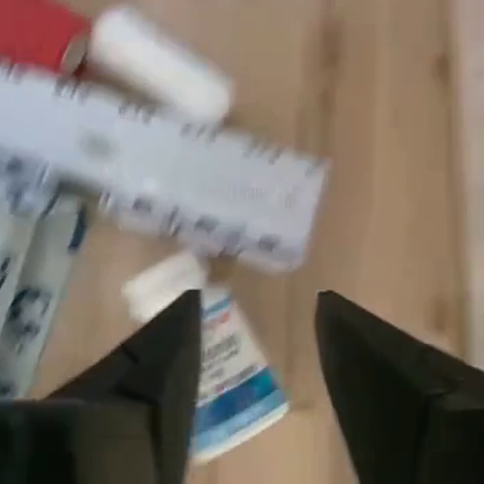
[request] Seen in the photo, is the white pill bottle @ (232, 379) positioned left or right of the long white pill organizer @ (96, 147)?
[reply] right
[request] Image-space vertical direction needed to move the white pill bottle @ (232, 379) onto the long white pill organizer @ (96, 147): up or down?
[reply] up
